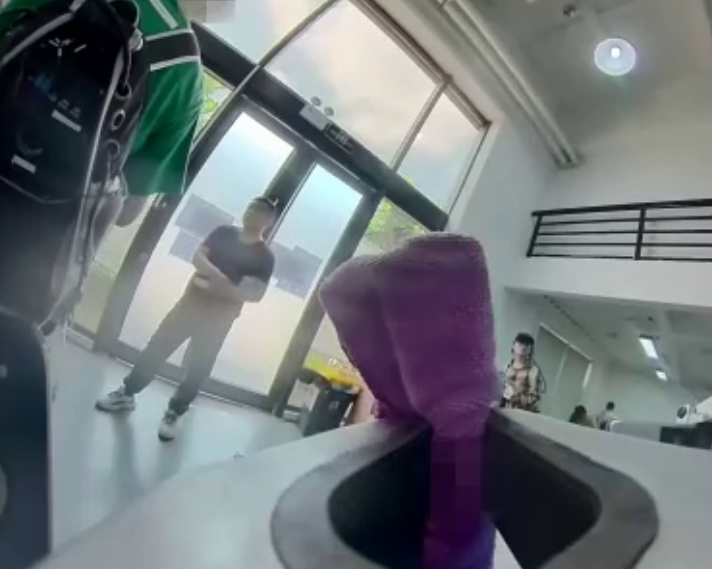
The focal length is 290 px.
Operator: Not the pixel distance, the real one: how far is the spot at <672, 118> from the spot at <307, 27>?
Robot: around 16 feet
Operator: What's the straight distance from the spot at <222, 446> over to the spot at <633, 170>?
Robot: around 17 feet
Operator: I'd like the distance from the camera to the spot at <182, 298>.
Robot: around 6 feet
Operator: The spot at <307, 27> — depth?
Robot: around 8 feet
Operator: Which is closer to the camera if you compare the spot at <633, 170> and the spot at <222, 446>?
Robot: the spot at <222, 446>
Operator: 5 feet: is the spot at <518, 85> farther than that from the camera?
Robot: yes
Operator: Work out how far the spot at <518, 85> is from the spot at <315, 193>.
Robot: around 10 feet
